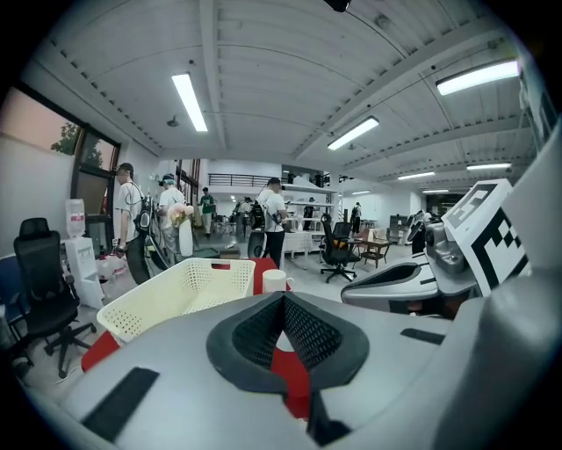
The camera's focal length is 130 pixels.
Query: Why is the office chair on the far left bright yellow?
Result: It isn't yellow; it's black.
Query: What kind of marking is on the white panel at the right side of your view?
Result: A black, blocky square-edged pattern.
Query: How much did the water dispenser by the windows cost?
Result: I can't tell its price from the photo.
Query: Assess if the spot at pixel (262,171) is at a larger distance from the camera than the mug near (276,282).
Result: Yes.
